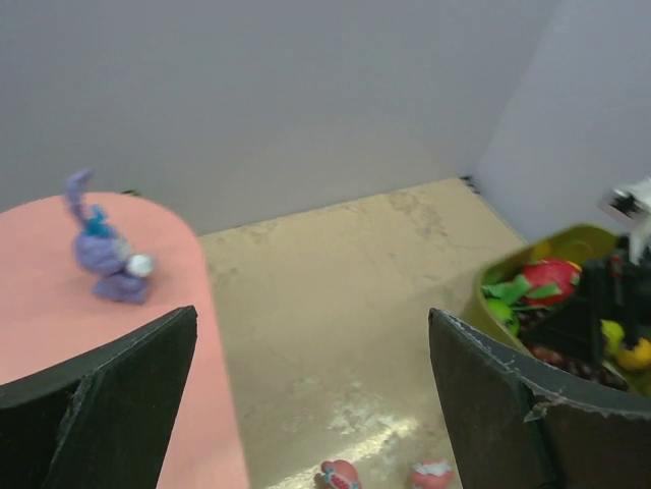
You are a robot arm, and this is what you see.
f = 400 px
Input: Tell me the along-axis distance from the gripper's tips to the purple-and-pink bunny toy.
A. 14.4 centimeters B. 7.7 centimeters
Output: B. 7.7 centimeters
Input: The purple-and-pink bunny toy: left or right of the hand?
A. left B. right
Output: A. left
